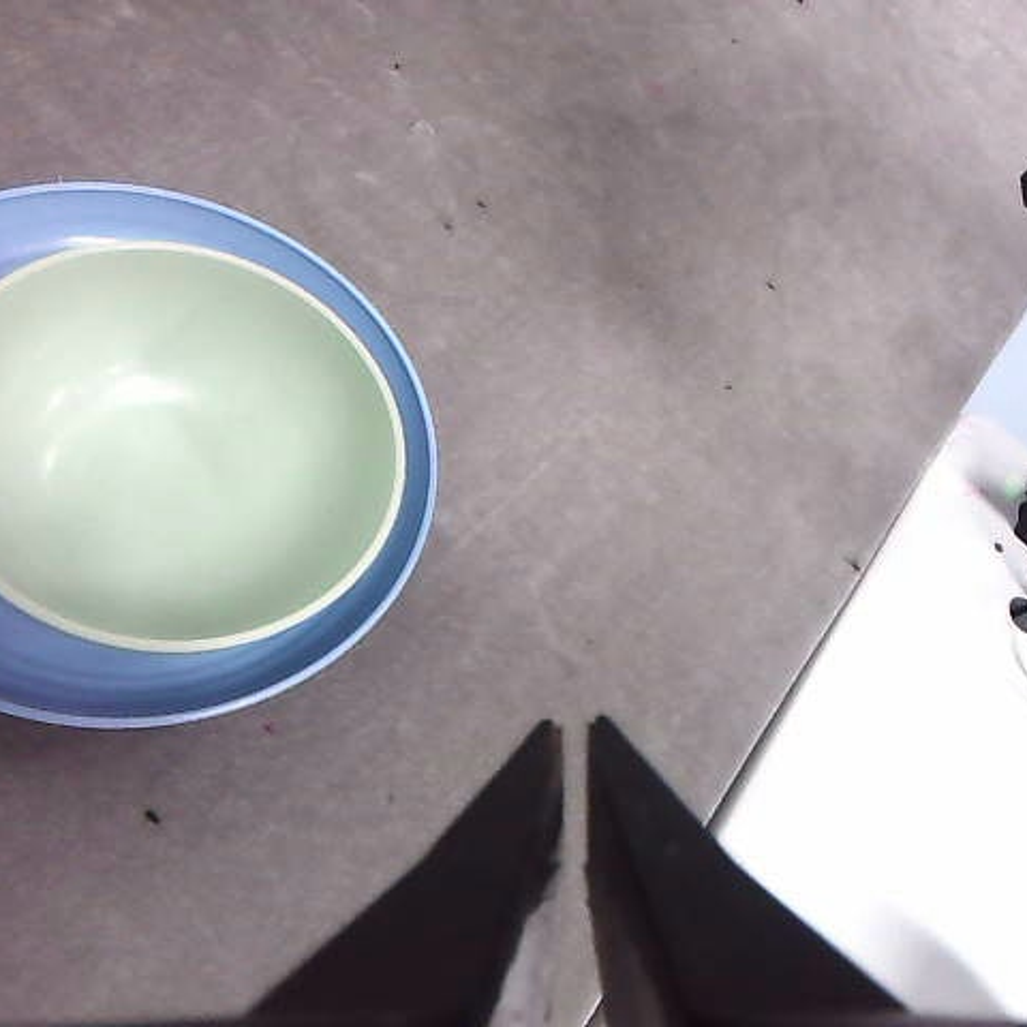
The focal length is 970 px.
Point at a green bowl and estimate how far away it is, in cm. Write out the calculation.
Position in the image: (159, 439)
Edges: (158, 242), (158, 649)
Size in the image = 649 - 242 = 407 px
True size ~ 13.5 cm
Depth = focal length * true size / size in the image = 970 * 13.5 / 407 = 32.2 cm
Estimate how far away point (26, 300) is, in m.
0.30
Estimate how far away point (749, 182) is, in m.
0.56
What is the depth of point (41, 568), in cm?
30.4
